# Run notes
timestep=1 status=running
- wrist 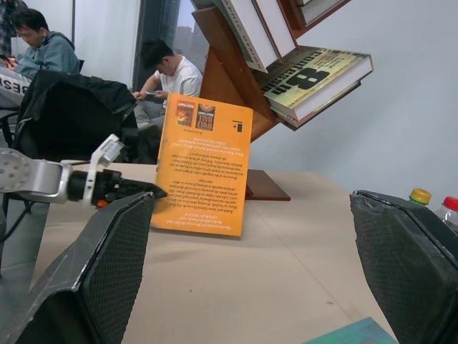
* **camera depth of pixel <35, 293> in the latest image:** 57 millimetres
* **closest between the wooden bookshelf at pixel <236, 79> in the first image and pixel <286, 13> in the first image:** pixel <286, 13> in the first image
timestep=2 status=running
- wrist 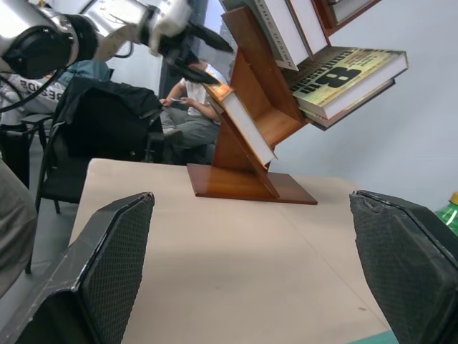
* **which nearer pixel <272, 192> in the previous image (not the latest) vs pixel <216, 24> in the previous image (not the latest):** pixel <216, 24> in the previous image (not the latest)
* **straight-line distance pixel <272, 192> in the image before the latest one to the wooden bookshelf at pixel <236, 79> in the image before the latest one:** 276 millimetres
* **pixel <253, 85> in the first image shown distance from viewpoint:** 557 millimetres
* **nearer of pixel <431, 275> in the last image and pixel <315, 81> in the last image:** pixel <431, 275> in the last image
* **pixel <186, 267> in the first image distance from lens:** 404 millimetres
